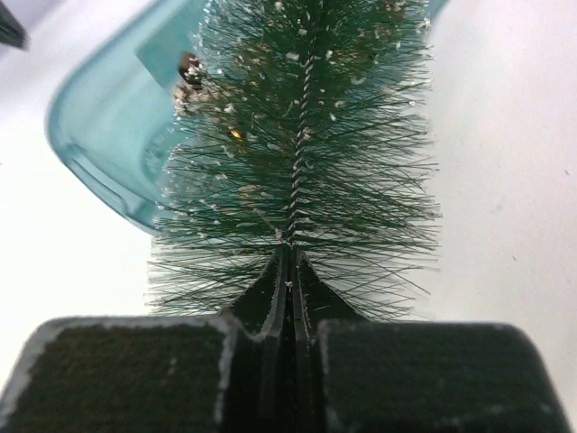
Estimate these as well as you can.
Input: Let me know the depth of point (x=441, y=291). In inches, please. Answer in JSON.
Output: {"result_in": 9.8}
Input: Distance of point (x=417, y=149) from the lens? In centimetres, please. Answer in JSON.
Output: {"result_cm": 30.7}
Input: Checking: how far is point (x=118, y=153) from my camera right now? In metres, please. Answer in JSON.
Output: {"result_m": 0.356}
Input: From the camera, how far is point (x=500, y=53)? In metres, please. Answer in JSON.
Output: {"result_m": 0.338}
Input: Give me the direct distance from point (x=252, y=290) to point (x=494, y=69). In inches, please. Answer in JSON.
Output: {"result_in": 13.7}
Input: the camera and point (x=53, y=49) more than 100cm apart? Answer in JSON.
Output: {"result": false}
